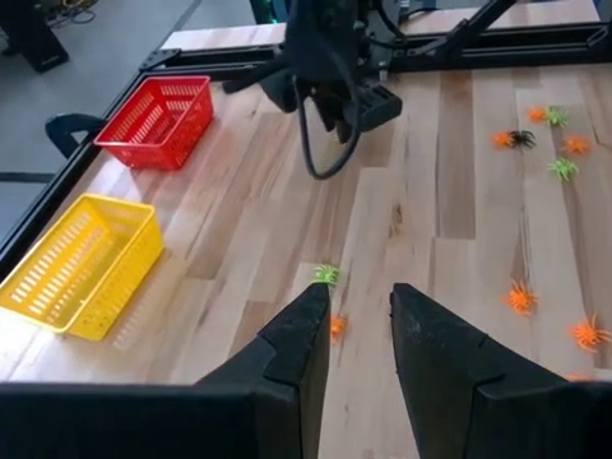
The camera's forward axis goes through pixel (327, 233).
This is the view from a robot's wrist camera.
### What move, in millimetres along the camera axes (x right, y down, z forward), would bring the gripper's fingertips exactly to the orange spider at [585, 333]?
(206, 65, 232)

